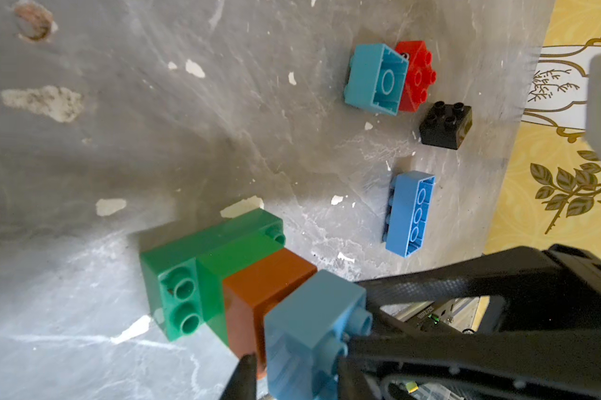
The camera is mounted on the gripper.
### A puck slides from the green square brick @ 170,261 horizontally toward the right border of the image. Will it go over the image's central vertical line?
yes

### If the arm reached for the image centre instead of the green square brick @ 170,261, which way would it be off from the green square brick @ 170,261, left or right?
right

